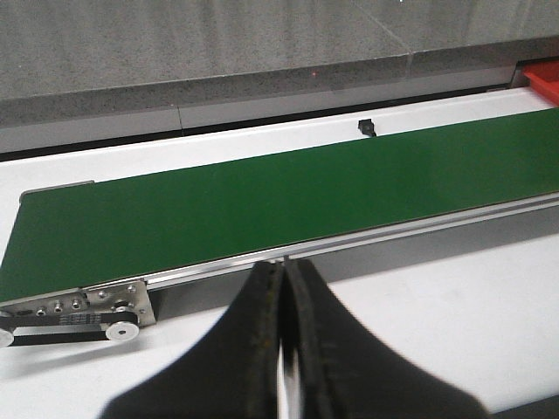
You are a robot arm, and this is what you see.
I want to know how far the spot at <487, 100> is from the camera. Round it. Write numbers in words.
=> Seventy-four centimetres.
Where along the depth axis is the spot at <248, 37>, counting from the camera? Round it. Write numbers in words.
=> Seventy-four centimetres.
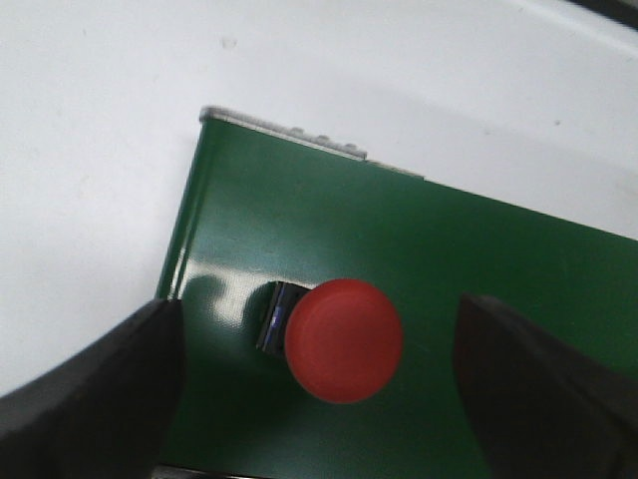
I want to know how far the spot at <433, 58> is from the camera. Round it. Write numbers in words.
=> Thirty-three centimetres.
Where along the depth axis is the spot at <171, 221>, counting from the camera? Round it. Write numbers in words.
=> Twenty-eight centimetres.
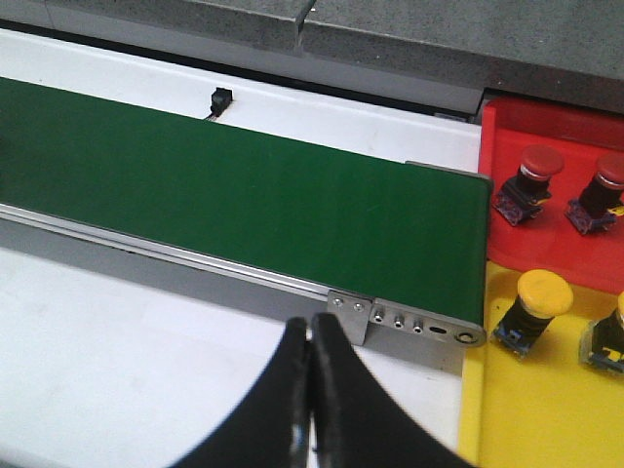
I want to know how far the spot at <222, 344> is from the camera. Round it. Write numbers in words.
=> Thirty-nine centimetres.
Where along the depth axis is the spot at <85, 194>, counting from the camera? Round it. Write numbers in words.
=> Forty centimetres.
